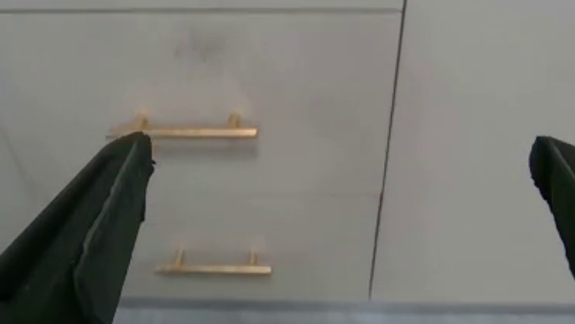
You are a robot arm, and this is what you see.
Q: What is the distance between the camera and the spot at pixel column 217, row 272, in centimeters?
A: That's 71.4 centimeters.
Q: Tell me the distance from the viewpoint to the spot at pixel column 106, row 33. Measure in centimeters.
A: It's 47.2 centimeters away.
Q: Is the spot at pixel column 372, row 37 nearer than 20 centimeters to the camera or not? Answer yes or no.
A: No.
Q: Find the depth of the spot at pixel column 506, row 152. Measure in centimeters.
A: The depth is 56.5 centimeters.
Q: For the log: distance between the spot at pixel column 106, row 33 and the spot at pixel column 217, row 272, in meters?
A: Somewhere around 0.371 meters.
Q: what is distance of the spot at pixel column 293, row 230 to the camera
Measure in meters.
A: 0.671 meters.
